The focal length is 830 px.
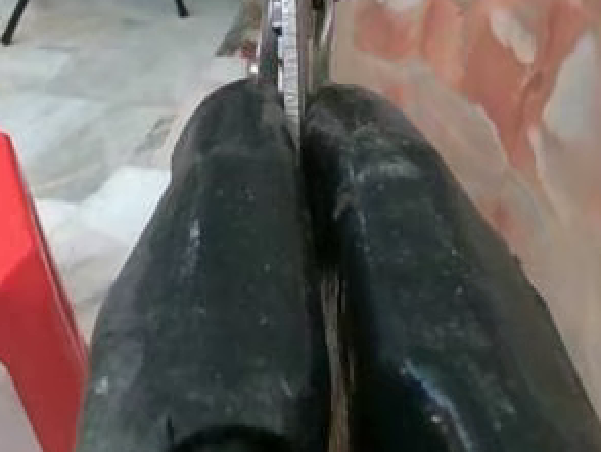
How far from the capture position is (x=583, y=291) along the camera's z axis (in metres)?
0.26

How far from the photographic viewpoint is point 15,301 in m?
0.67

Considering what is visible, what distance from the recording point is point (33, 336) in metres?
0.70

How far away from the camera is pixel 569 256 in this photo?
0.873 ft

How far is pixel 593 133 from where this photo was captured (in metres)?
0.24

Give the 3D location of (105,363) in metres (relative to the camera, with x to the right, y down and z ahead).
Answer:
(-0.015, 0.010, 0.062)

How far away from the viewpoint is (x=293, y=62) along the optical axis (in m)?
0.09

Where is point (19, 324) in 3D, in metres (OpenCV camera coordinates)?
(-0.236, 0.081, 0.683)

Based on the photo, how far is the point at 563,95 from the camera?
0.25 m

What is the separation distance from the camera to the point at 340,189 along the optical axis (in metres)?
0.07

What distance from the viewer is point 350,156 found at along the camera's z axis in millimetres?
75
